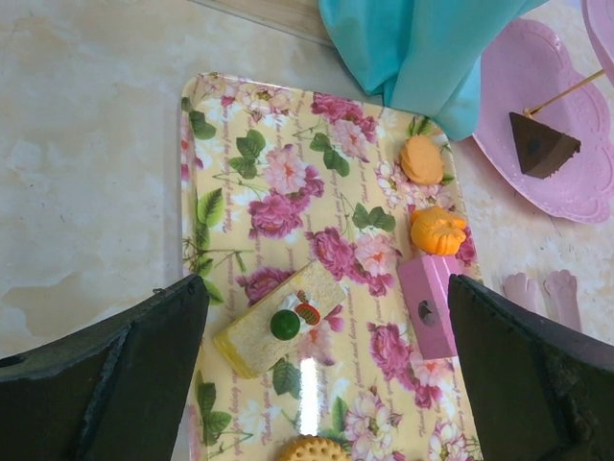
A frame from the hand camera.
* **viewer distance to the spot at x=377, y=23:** 0.285 m.
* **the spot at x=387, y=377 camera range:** 0.257 m.
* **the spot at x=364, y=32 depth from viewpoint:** 0.282 m.
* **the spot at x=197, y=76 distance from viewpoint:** 0.255 m.
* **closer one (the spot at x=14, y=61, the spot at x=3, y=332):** The spot at x=3, y=332.
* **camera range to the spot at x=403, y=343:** 0.269 m.
